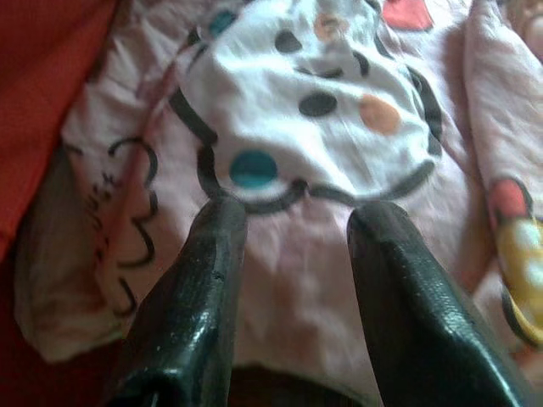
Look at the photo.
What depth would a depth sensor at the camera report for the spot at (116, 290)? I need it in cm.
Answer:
about 21.2 cm
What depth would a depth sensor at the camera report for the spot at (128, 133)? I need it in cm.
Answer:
about 23.4 cm
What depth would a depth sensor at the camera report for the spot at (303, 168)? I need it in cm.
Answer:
about 19.1 cm
